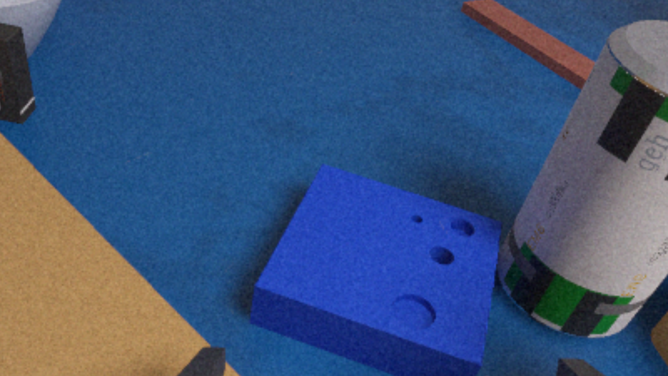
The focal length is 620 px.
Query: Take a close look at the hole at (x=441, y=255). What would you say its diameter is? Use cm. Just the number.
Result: 1.1
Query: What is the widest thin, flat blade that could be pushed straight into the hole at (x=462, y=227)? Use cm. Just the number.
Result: 1.1
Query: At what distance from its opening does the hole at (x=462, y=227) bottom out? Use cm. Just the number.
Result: 0.6
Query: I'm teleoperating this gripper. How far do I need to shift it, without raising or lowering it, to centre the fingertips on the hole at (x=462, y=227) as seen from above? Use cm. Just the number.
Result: 11.9
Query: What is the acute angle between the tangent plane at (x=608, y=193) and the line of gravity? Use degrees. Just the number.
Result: 0
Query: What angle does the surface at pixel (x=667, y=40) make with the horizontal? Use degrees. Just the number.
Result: 0
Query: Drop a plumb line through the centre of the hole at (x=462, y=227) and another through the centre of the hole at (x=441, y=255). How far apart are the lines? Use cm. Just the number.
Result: 2.4
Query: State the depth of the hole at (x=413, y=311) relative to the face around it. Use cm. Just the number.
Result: 0.4
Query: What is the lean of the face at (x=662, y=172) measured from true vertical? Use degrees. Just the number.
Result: 0
